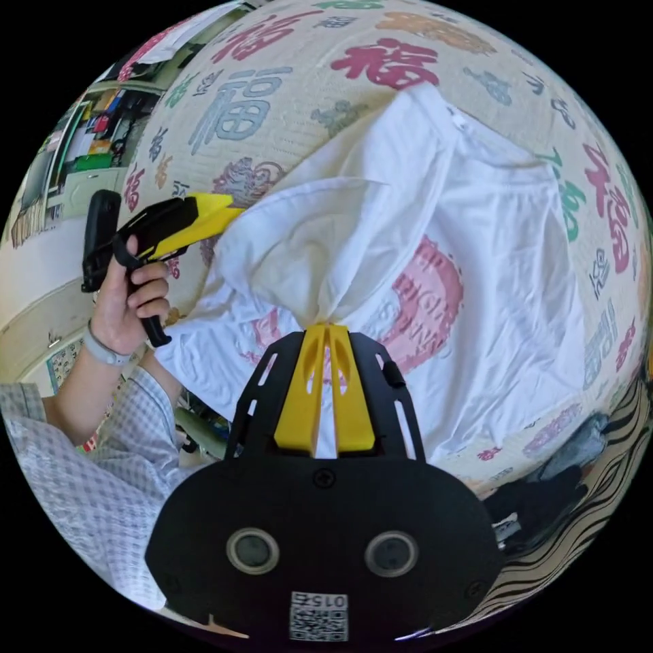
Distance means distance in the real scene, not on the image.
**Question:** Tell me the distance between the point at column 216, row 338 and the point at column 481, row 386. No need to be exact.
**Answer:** about 10 inches

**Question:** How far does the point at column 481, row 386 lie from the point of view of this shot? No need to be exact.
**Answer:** about 5 inches

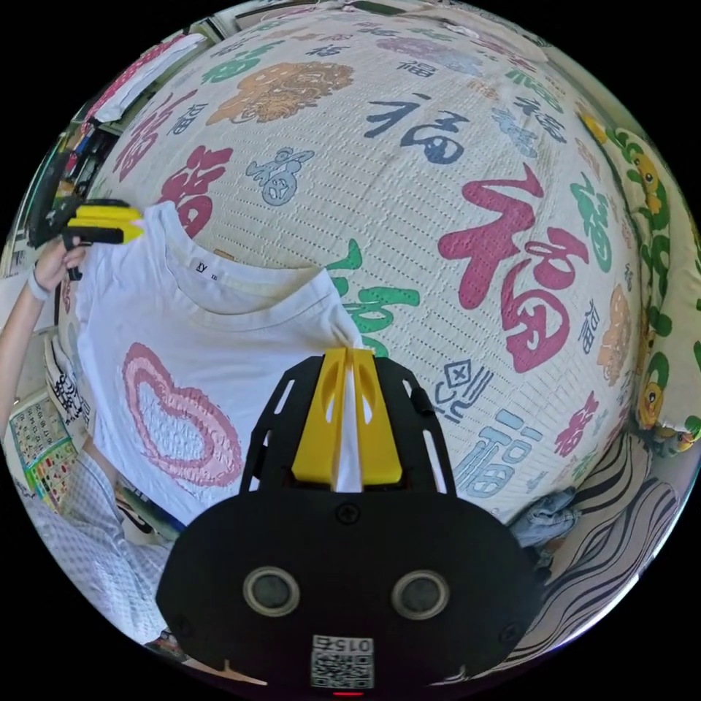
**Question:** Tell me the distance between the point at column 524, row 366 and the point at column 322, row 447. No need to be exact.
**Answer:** about 8 inches

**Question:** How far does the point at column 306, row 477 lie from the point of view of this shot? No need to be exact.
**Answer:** about 2 inches

